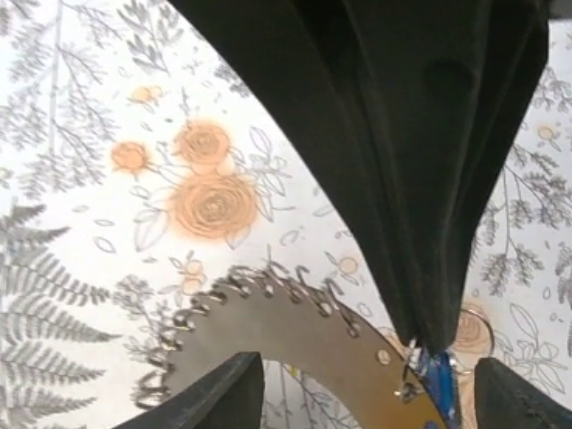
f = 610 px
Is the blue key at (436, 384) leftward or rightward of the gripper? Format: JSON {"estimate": "right"}
